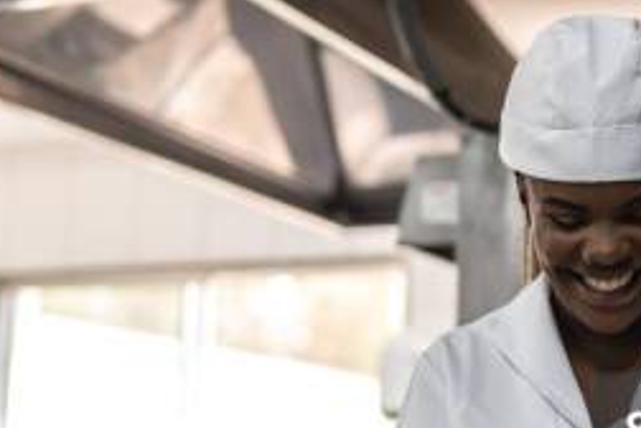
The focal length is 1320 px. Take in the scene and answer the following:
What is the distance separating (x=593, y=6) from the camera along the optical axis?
3.94 m

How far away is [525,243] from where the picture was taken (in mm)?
2361

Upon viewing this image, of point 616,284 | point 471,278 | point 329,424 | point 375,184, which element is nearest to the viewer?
point 616,284

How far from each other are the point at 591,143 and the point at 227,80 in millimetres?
1830

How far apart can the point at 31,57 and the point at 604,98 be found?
1.55 meters

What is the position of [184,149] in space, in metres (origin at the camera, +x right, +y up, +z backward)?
(-0.34, 0.16, -3.35)

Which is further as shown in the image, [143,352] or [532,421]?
[143,352]

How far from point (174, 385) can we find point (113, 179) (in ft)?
3.27

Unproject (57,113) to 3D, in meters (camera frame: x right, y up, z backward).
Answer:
(-0.57, 0.22, -2.95)

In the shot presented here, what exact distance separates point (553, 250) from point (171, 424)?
4.67 m

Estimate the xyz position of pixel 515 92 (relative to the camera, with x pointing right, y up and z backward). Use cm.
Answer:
(24, 15, -161)

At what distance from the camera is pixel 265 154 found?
3.61m

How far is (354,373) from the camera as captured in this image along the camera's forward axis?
5.73 m

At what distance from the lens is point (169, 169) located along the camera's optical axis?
132 inches

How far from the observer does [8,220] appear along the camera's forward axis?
257 inches

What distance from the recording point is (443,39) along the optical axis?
9.66 feet

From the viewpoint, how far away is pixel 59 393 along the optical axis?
21.2ft

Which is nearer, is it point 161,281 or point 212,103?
point 212,103

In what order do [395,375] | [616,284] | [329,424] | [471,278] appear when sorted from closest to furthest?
[616,284] < [471,278] < [395,375] < [329,424]

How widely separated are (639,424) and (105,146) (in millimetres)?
1865

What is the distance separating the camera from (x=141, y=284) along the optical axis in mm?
6317

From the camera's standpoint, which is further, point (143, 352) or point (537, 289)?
point (143, 352)

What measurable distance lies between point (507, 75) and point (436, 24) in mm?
273
